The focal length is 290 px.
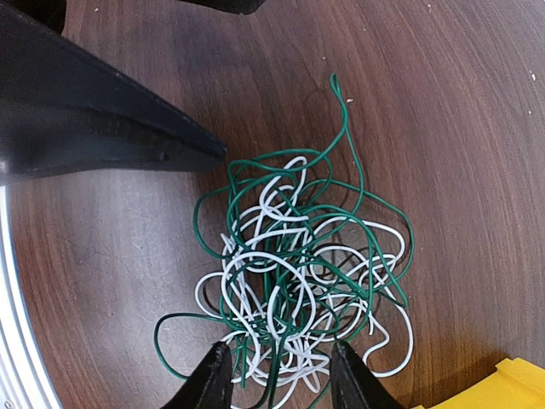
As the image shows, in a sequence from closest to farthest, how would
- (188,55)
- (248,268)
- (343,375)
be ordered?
(343,375) → (248,268) → (188,55)

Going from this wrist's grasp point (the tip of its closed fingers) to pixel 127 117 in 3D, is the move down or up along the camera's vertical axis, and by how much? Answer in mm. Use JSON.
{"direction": "up", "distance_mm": 73}

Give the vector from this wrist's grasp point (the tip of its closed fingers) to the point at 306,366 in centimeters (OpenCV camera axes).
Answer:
(1.8, 5.2, 7.5)

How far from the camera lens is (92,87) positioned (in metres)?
0.045

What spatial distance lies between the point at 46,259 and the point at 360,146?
0.245m

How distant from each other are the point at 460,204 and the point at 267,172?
0.143 metres

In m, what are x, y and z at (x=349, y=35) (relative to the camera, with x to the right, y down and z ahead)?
(0.058, -0.132, 0.197)

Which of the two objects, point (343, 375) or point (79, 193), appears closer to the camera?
point (343, 375)

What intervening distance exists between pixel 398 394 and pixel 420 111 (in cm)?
21.1

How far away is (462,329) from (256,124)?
8.42 inches

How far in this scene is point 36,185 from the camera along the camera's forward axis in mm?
174

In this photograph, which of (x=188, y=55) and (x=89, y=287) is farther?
(x=188, y=55)

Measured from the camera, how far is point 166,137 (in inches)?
2.53

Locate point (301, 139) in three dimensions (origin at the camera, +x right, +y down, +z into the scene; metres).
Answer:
(0.016, -0.041, 0.185)

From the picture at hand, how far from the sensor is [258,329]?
0.532 feet

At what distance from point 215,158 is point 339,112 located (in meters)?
0.135

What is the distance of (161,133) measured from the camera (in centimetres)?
6.3

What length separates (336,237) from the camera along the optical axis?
0.586 feet

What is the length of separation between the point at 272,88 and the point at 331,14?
3.51 inches

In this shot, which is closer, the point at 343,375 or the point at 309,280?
the point at 343,375

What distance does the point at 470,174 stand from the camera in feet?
0.616

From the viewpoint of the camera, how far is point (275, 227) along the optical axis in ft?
0.568

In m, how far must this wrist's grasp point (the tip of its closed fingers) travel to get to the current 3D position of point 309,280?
0.078

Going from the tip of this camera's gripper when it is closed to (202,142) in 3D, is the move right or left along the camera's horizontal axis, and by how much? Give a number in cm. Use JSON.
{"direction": "left", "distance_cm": 2.1}

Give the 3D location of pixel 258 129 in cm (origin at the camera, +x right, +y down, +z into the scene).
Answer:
(-1.2, -4.8, 18.5)

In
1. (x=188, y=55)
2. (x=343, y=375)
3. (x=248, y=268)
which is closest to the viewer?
(x=343, y=375)

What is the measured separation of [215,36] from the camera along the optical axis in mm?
193
